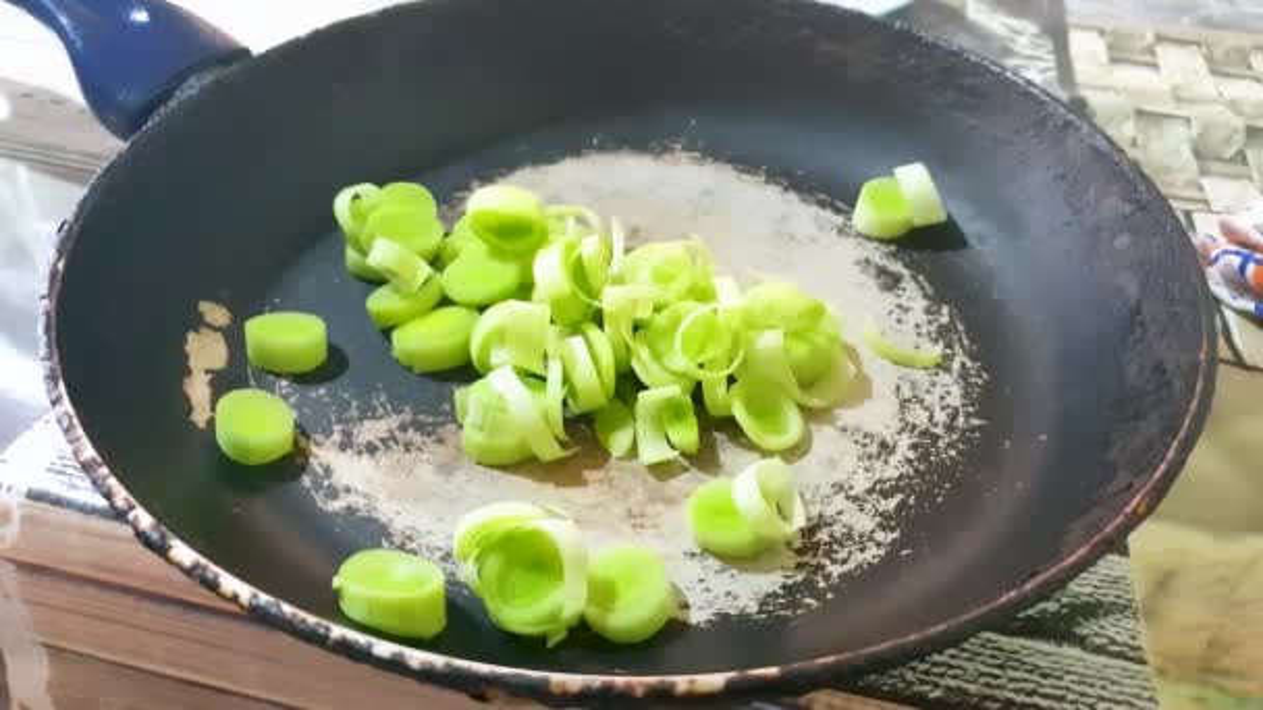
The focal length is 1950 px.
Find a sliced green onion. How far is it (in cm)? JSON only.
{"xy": [534, 578], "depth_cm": 41.1}
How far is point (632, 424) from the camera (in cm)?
46.3
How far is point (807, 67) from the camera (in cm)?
55.2
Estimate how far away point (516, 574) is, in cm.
41.3
